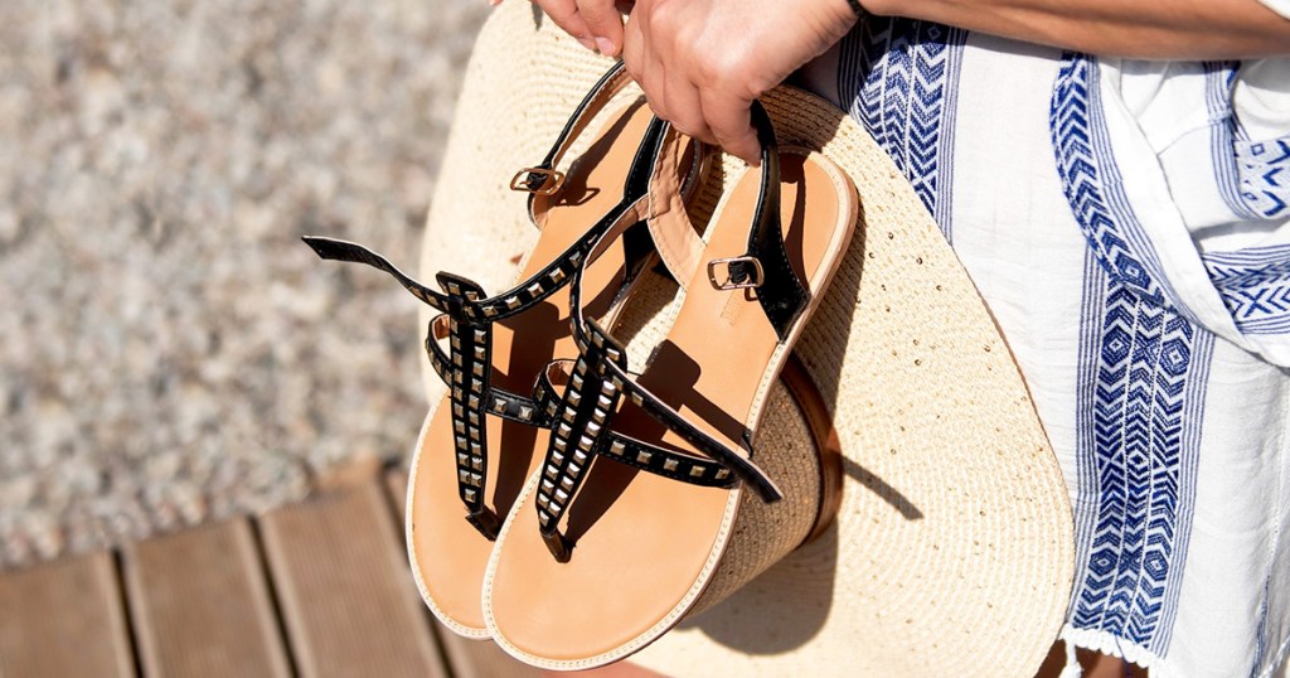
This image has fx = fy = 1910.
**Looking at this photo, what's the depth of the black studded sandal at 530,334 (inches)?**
32.3in

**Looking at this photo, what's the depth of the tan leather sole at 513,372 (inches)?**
32.1in

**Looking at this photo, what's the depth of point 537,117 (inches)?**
35.5in

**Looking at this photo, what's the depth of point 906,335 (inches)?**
30.8in

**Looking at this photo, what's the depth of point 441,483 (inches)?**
32.1in

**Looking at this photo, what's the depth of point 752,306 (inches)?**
30.7in

